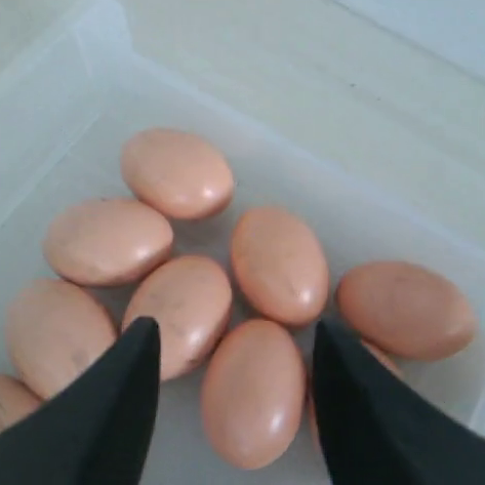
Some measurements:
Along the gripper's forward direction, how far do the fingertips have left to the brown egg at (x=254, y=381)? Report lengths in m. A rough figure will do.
About 0.06 meters.

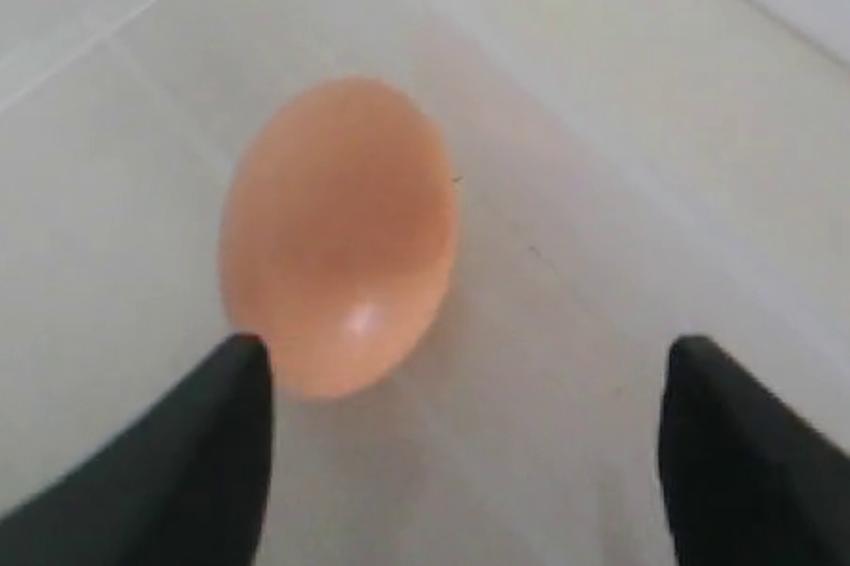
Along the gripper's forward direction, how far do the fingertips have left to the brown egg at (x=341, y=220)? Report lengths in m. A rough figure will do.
About 0.04 meters.

